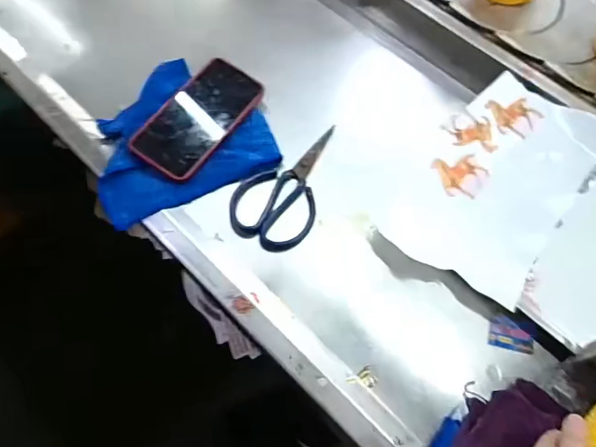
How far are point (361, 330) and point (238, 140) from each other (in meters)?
0.519

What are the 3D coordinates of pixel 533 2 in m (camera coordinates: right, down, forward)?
(0.340, -0.319, 0.666)

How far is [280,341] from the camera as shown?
448 millimetres

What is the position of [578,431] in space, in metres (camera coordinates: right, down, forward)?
(0.204, 0.151, 0.336)

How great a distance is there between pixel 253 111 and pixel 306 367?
306 mm

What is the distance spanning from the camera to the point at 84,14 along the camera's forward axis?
3.057ft

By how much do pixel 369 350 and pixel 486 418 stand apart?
0.506 meters

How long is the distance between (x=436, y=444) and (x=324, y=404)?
0.104m

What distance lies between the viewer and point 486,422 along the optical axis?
0.402m

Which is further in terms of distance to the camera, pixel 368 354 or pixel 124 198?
pixel 368 354

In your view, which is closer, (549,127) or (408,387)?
(549,127)

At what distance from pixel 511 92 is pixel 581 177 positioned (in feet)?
0.437

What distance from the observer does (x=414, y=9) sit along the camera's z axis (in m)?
0.657

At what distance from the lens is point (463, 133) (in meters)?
0.549

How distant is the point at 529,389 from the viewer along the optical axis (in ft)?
1.417

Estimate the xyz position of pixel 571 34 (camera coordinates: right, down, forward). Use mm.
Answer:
(384, -265, 650)

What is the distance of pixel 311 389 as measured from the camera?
432 mm

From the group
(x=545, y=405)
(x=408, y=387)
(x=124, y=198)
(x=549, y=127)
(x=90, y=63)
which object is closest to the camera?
(x=545, y=405)

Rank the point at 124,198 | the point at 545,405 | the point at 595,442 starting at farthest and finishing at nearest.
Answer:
the point at 124,198
the point at 545,405
the point at 595,442

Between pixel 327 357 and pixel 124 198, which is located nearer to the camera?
pixel 327 357

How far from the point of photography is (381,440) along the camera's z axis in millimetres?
412

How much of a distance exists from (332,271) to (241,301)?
0.501 m

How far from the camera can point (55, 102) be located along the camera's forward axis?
21.73 inches
